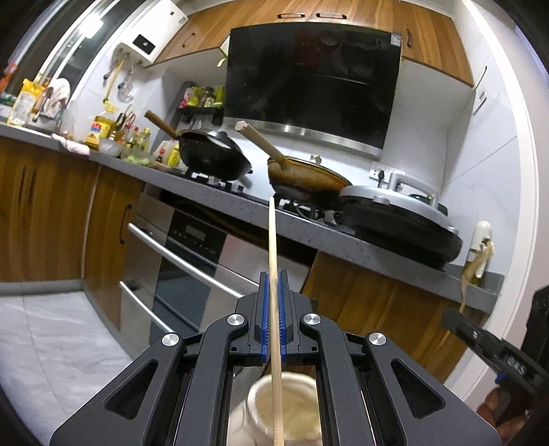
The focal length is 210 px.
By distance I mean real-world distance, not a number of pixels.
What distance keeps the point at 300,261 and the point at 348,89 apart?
2.612 feet

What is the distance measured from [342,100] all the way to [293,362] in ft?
3.271

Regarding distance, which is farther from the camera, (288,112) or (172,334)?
(288,112)

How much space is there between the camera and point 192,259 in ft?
1.645

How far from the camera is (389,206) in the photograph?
0.319m

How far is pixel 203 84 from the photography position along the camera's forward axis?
3.971 ft

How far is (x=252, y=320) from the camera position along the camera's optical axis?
81mm

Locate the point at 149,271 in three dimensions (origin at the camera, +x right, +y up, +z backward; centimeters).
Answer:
(-38.5, -13.9, -55.9)

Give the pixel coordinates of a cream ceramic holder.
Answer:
(285,408)

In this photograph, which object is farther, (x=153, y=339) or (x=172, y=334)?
(x=153, y=339)

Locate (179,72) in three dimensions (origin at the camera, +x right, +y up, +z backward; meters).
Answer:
(-0.675, 1.097, -1.094)

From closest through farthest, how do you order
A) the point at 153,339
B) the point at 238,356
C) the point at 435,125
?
the point at 238,356, the point at 153,339, the point at 435,125

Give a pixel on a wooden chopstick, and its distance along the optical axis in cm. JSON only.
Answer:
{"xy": [274, 274], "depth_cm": 12.5}

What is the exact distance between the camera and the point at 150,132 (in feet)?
3.948

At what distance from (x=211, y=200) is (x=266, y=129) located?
75.0 centimetres

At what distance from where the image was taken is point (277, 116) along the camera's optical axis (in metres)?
0.977

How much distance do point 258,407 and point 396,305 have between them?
338mm

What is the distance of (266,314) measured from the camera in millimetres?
85

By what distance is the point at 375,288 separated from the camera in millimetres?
361
